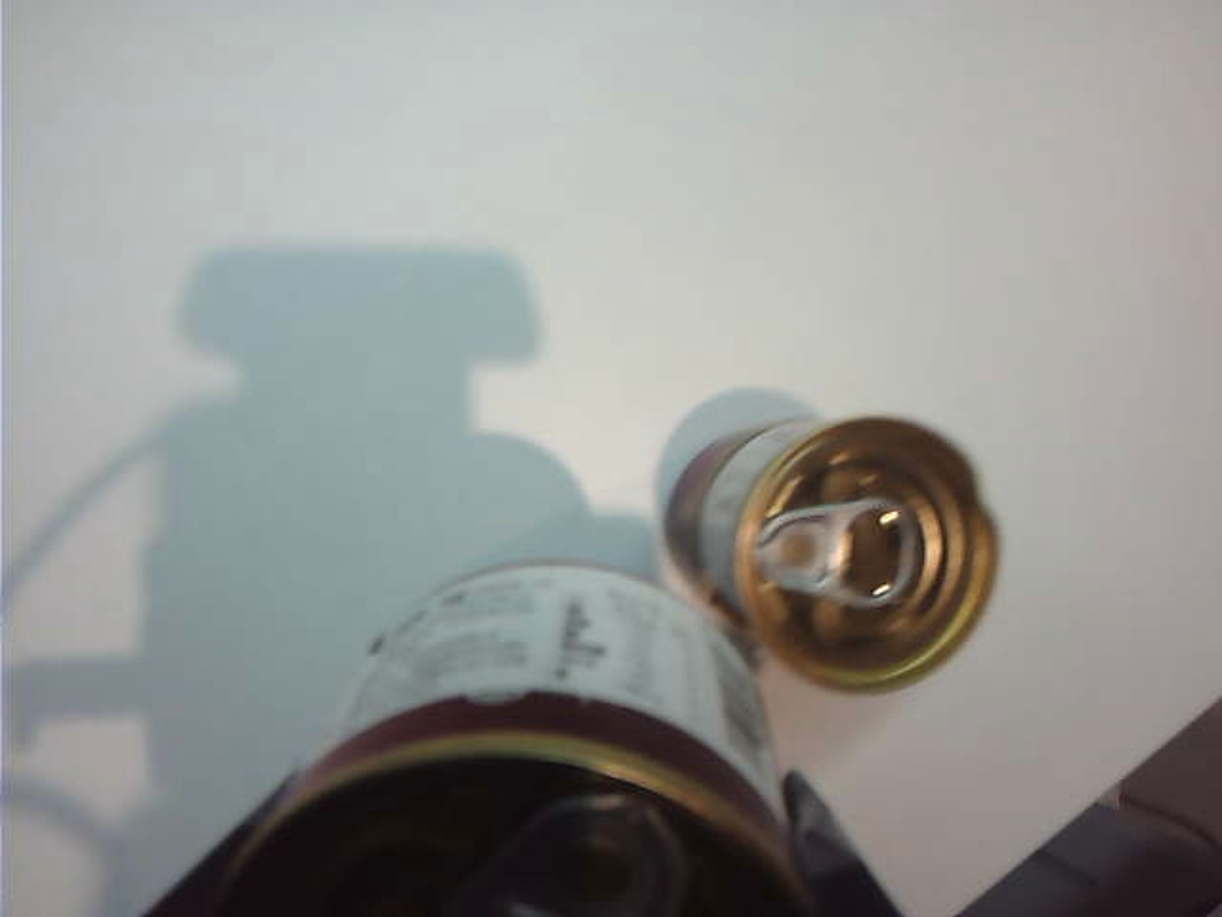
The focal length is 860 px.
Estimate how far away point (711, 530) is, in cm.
19.0
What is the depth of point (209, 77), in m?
0.216
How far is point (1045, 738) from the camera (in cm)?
25.5
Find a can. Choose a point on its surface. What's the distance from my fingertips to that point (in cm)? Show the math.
Where the fingertips would meet: pixel (542, 808), depth ~ 9.5 cm
Can: pixel (842, 539), depth ~ 17.0 cm
Ahead = object depth - fingertip depth = 17.0 - 9.5 = 7.5 cm
Right of the fingertips ~ 5.1 cm
Down from the fingertips ~ -2.2 cm
Straight-line distance = sqrt(ahead**2 + right**2 + down**2) = sqrt(7.5**2 + 5.1**2 + (-2.2)**2) = 9.3 cm
